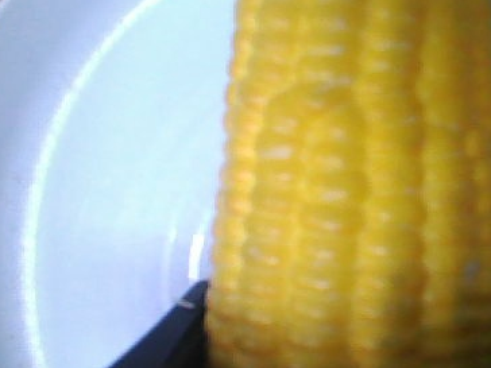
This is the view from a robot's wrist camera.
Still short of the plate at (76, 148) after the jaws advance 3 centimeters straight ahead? yes
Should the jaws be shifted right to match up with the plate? no
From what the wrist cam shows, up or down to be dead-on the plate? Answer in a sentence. Shift up, then it points at the plate.
